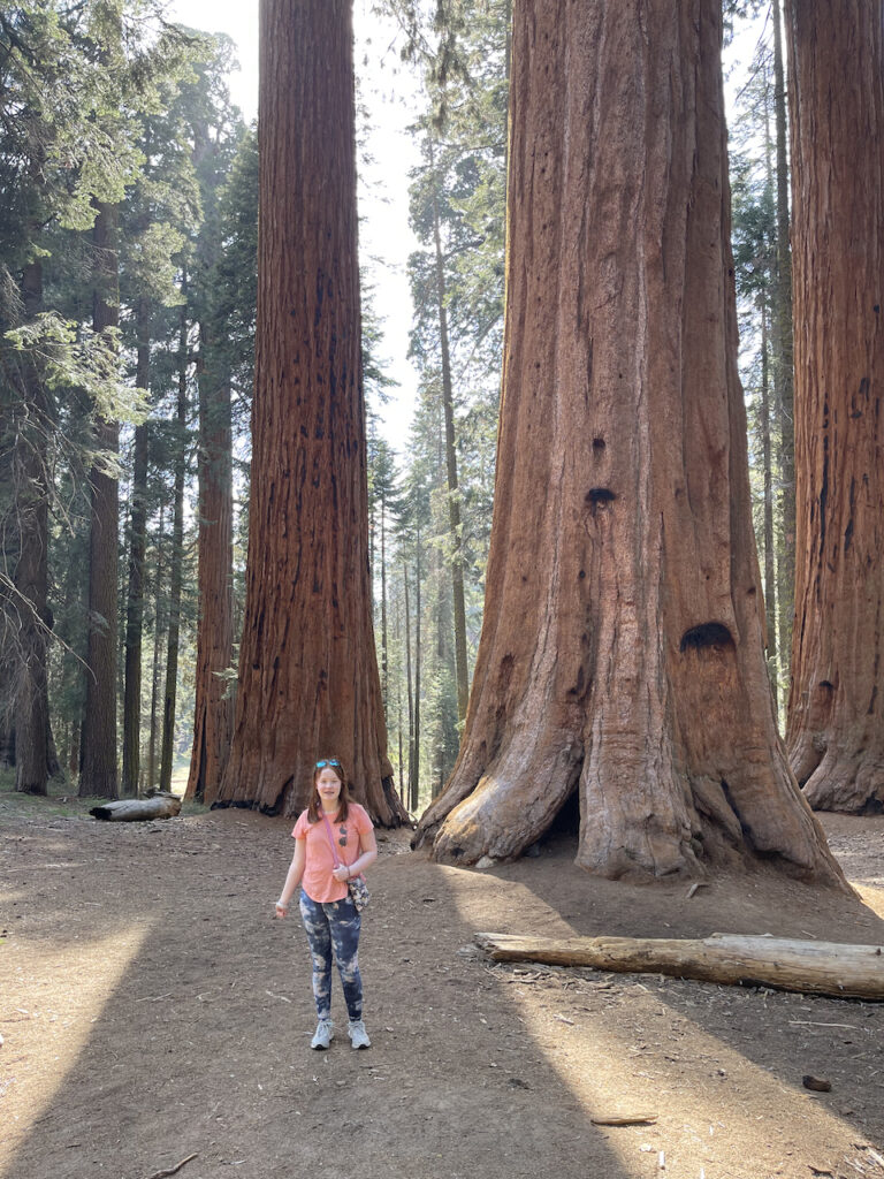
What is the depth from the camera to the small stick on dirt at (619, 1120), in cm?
271.1
